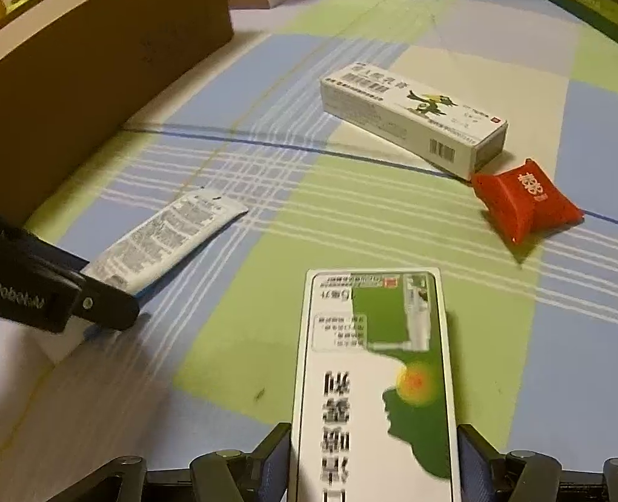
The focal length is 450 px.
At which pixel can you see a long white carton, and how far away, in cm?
[413,115], 26.1 cm

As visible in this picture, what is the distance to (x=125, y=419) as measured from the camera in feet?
0.618

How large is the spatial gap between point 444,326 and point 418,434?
38mm

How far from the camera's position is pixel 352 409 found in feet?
0.410

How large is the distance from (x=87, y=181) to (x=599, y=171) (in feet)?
1.204

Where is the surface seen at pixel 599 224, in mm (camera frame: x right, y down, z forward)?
(165, -21, 223)

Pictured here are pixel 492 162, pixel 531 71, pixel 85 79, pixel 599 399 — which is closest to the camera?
pixel 599 399

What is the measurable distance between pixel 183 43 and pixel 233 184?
204 mm

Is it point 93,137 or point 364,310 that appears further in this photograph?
point 93,137

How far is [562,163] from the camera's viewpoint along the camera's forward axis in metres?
0.259

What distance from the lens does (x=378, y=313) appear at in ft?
0.479

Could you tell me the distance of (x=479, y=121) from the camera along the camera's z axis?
0.251 meters

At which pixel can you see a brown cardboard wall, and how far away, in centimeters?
[73,88], 30.5 centimeters

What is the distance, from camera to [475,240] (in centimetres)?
22.8

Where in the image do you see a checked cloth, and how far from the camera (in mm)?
[588, 361], 172 mm

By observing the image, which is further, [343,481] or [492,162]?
[492,162]

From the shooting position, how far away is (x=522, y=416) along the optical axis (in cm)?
16.2

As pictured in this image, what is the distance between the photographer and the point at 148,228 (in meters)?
0.261

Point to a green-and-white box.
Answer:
(376,390)

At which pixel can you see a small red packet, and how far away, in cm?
(524, 197), 21.2 cm

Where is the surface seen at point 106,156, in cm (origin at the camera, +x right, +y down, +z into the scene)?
(-16.6, -8.1, 34.0)

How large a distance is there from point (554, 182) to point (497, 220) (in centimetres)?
6.6
